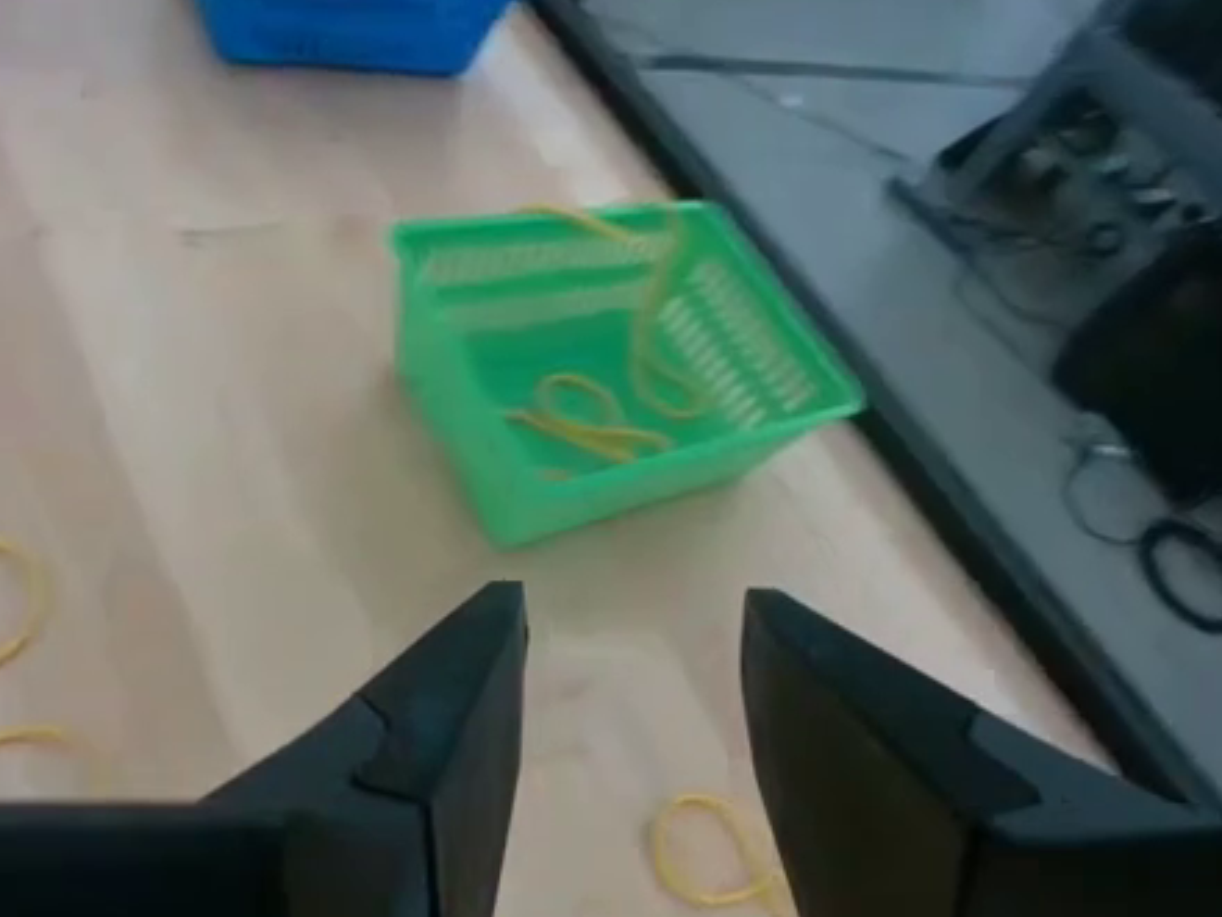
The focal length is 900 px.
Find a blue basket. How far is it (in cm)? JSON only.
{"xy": [392, 15], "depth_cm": 41.3}
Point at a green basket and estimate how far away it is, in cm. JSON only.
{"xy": [529, 290], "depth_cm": 35.1}
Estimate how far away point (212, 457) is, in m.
0.289
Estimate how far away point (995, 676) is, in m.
0.362
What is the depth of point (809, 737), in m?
0.083
